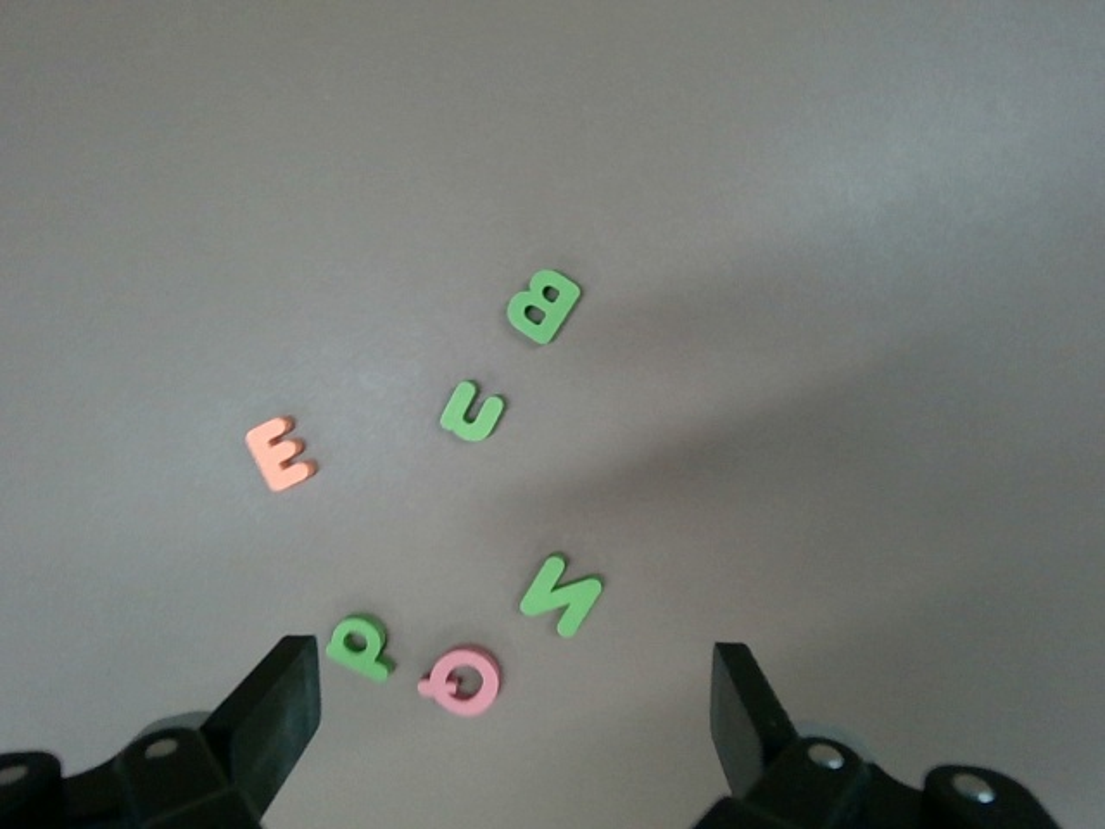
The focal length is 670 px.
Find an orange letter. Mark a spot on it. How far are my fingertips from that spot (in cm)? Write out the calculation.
Where the fingertips would meet: pixel (515, 674), depth ≈ 16.4 cm
Orange letter: pixel (273, 453), depth ≈ 31.1 cm
Ahead = object depth - fingertip depth = 31.1 - 16.4 = 14.7 cm
Right of the fingertips ≈ -12.2 cm
Down from the fingertips ≈ -4.8 cm
Distance = sqrt(ahead^2 + right^2 + down^2) = sqrt(14.7^2 + (-12.2)^2 + (-4.8)^2) = 19.7 cm
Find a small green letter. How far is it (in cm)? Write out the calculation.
Position in the image: (539, 310)
Edges: (523, 332), (561, 274)
Apparent size = sqrt((561 - 523)^2 + (332 - 274)^2) = 69 px
Actual size ≈ 3.1 cm
Distance from the camera = focal length * actual size / apparent size = 670 * 3.1 / 69 = 30.1 cm
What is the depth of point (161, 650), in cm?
32.7
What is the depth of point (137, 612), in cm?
32.5
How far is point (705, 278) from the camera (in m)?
0.307
